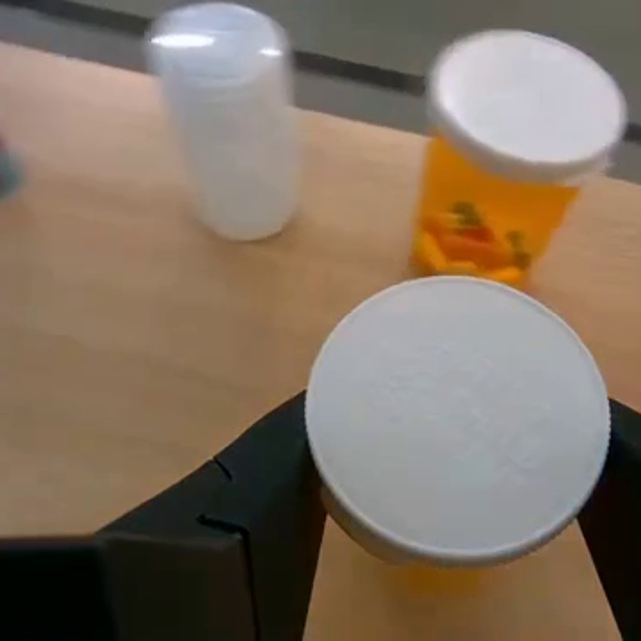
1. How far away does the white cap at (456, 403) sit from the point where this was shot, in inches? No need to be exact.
Approximately 3in.
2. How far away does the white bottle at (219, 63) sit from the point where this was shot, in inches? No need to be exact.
Approximately 5in.
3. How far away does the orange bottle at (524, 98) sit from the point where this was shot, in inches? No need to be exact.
Approximately 5in.
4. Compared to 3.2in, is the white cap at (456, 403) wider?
No.
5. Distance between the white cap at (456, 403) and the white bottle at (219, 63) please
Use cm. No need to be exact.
Approximately 10cm.
